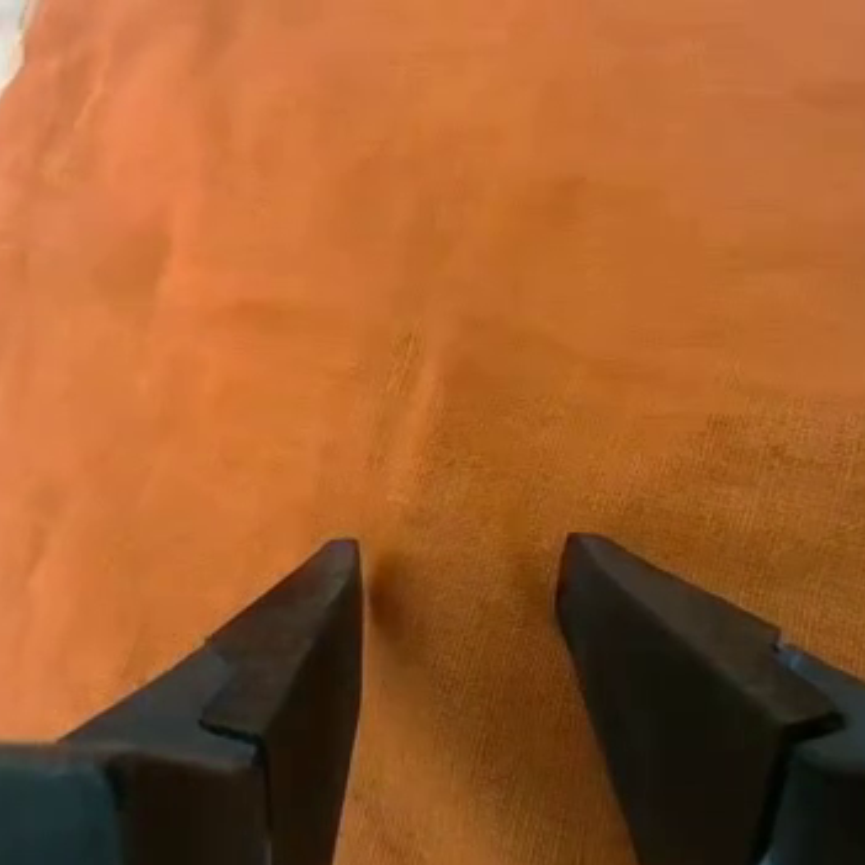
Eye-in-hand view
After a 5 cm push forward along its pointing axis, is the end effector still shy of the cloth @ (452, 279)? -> no
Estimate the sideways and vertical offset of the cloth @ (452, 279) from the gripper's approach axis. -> 0.1 cm left, 3.8 cm up
